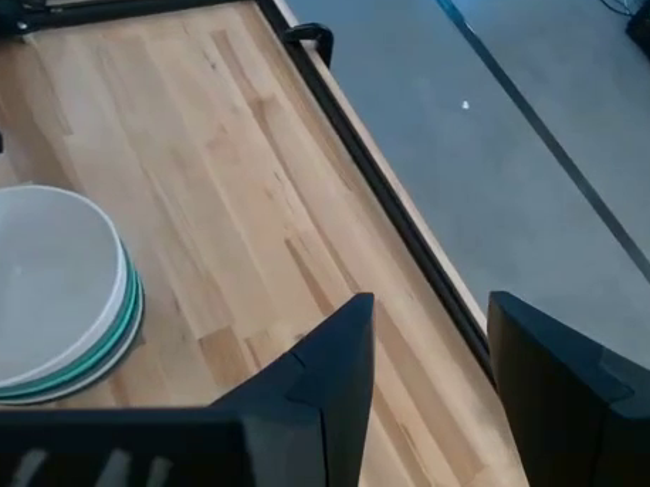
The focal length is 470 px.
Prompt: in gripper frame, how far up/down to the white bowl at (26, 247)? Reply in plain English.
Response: Move 8.4 cm down.

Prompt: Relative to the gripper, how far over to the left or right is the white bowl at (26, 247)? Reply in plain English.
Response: Estimate: 30.3 cm to the left.

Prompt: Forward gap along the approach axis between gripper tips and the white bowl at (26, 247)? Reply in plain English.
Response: 24.1 cm in the pointing direction.

